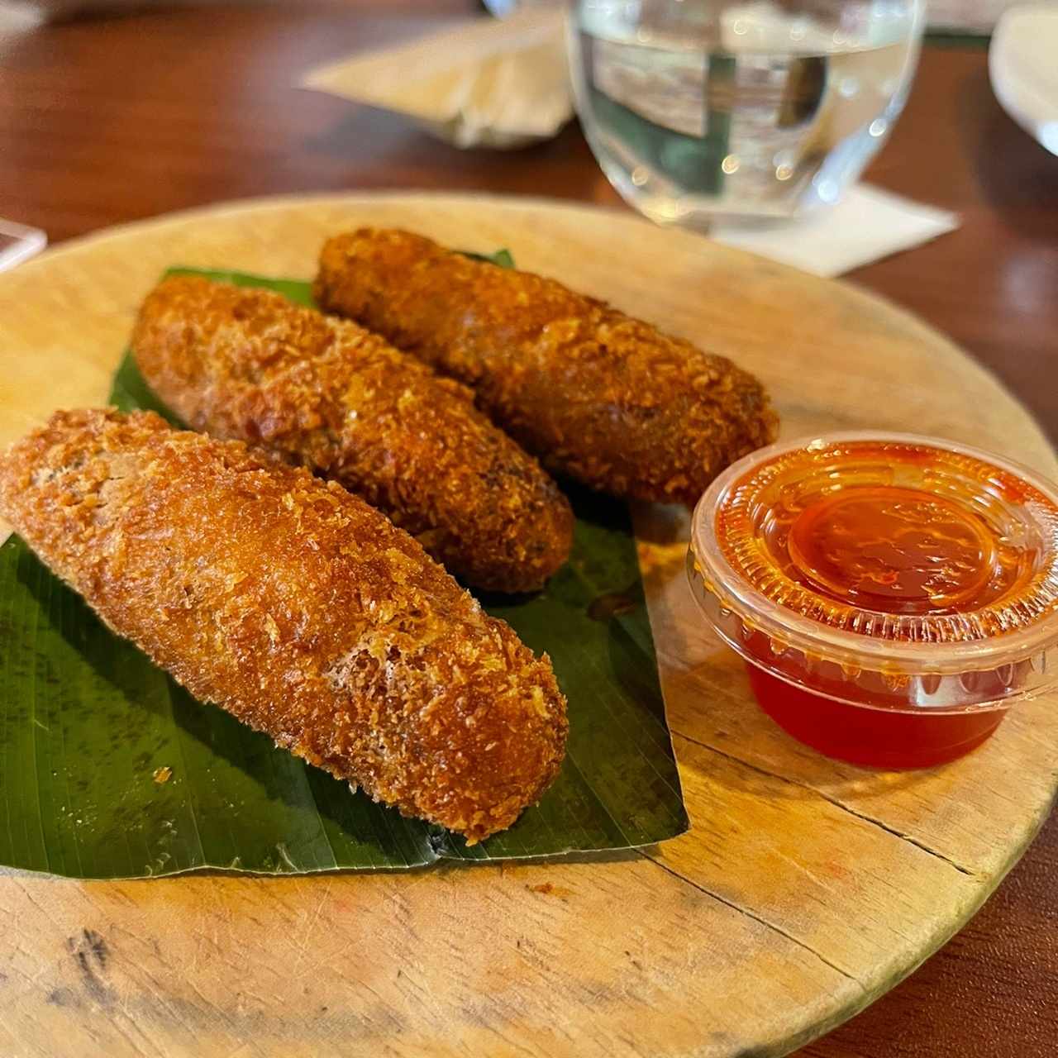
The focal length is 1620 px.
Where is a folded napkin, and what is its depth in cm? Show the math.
Pixel: (468, 79)
Endpoints: (301, 83), (567, 78)
Apparent size = √((567 - 301)² + (83 - 78)²) = 266 px
Real size ≈ 7.9 cm
Distance from the camera = focal length · real size / apparent size = 1620 · 7.9 / 266 = 48.1 cm
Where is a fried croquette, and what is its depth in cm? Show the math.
Pixel: (555, 364)
Endpoints: (324, 253), (740, 456)
Apparent size = √((740 - 324)² + (456 - 253)²) = 463 px
Real size ≈ 9.4 cm
Distance from the camera = focal length · real size / apparent size = 1620 · 9.4 / 463 = 32.9 cm
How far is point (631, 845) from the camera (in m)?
0.27
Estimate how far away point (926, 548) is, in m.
0.28
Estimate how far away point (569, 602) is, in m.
0.32
